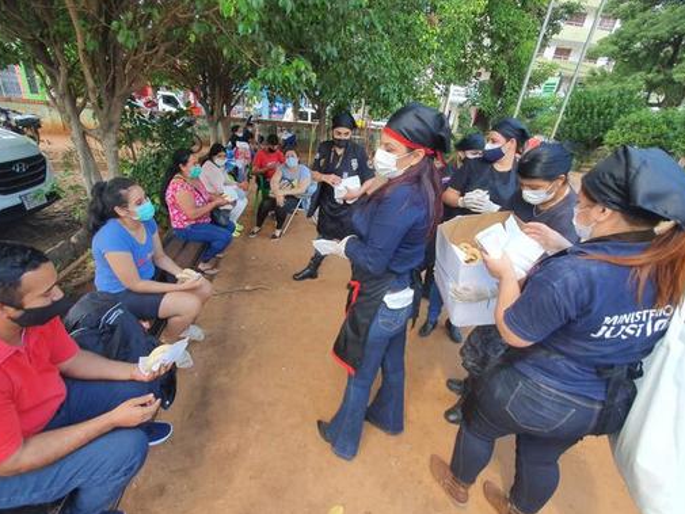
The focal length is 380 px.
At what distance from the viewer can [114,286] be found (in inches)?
104

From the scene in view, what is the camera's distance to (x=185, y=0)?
2.79 m

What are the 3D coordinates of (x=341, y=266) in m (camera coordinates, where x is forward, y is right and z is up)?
(5.07, -0.03, -0.13)

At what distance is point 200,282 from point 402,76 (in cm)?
459

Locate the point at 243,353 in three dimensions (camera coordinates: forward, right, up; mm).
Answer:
(3273, -866, -837)

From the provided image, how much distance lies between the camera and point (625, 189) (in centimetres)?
129

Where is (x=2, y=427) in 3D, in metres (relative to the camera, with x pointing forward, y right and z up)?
(1.29, -1.21, -0.61)

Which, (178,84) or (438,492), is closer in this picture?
(438,492)

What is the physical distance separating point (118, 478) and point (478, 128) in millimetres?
17788

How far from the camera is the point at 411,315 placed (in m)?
2.28

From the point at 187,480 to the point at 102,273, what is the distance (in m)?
1.49

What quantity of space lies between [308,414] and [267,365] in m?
0.61

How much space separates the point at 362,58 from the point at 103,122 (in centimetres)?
289

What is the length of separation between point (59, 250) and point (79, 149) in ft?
3.75

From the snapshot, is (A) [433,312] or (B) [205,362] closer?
(B) [205,362]

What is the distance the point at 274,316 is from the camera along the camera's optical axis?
3863 millimetres

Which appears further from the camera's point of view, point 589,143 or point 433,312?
point 589,143

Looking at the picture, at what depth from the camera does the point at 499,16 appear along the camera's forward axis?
12.1 m

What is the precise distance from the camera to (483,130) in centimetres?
1684

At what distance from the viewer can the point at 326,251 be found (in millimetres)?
2328

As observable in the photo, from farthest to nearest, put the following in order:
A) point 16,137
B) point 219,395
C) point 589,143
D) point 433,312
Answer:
point 589,143 → point 16,137 → point 433,312 → point 219,395

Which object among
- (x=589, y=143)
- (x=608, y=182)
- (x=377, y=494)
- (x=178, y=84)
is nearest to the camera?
(x=608, y=182)

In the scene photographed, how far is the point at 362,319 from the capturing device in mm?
2126
